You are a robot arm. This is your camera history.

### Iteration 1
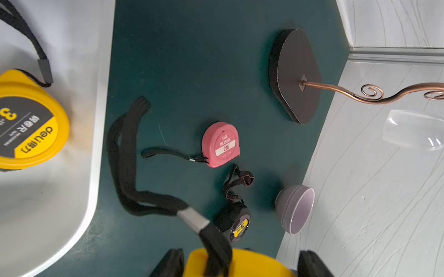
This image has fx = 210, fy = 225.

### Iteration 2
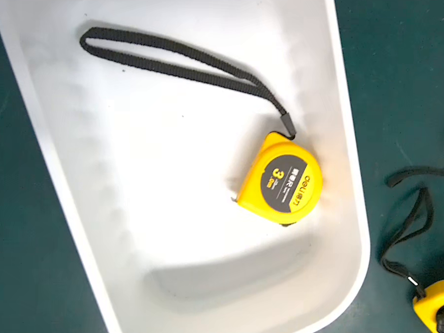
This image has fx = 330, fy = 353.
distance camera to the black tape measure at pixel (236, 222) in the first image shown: 349 millimetres.
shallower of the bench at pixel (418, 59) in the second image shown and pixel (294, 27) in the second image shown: Pixel (294, 27) in the second image shown.
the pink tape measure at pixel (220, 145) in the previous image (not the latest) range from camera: 293 millimetres.
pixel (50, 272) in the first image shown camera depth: 215 millimetres.
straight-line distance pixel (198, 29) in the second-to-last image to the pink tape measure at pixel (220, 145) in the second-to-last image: 136 millimetres.
